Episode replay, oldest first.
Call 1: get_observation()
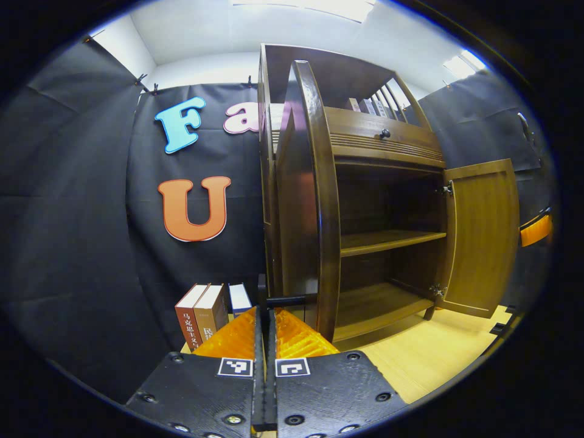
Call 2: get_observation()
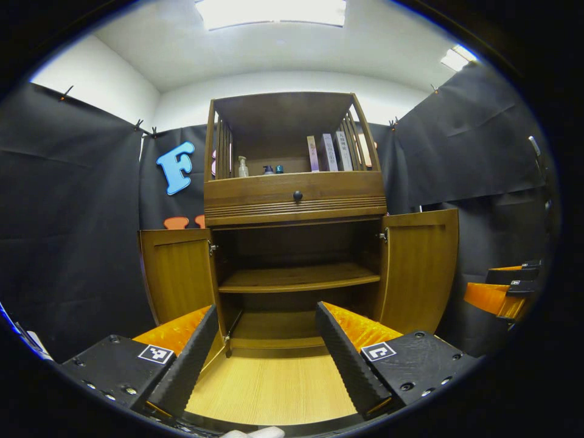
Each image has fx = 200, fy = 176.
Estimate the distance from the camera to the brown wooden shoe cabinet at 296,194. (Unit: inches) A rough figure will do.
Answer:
20
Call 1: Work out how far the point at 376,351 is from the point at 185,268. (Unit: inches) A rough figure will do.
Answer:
31
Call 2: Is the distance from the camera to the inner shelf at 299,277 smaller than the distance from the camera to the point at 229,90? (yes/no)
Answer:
yes
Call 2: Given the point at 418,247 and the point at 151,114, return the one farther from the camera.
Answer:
point at 151,114
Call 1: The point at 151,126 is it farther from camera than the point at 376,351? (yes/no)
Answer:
yes
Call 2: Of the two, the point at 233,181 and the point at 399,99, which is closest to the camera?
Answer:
point at 233,181
